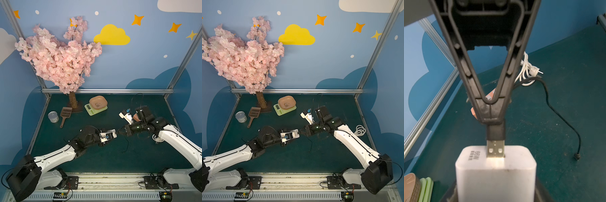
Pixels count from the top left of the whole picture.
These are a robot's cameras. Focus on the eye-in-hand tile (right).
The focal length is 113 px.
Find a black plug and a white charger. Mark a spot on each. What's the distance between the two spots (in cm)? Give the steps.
Black plug: pixel (496, 133), depth ≈ 7.1 cm
White charger: pixel (495, 174), depth ≈ 6.4 cm
Gap in the image plane ≈ 2.0 cm
Depth gap = 7.1 − 6.4 = 0.7 cm
Total distance = √(gap in the image plane² + depth gap²) = √(2.0² + 0.7²) = 2.1 cm
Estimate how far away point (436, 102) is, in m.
0.56
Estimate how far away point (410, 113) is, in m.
0.50
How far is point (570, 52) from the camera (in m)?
0.39
